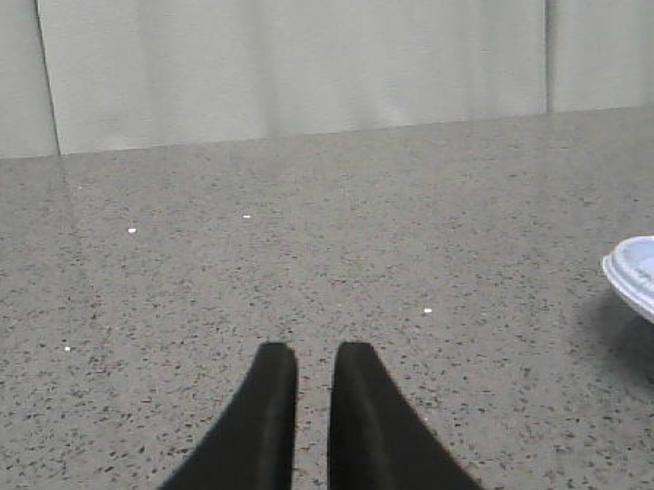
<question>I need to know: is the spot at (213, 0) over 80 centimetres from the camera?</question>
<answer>no</answer>
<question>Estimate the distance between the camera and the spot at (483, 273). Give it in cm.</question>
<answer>37.2 centimetres</answer>
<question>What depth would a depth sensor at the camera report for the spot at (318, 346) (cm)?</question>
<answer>31.9 centimetres</answer>
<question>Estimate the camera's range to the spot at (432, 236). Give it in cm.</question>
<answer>41.7 centimetres</answer>
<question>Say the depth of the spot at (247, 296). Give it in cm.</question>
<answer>36.4 centimetres</answer>
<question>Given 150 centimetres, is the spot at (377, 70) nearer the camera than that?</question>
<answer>yes</answer>
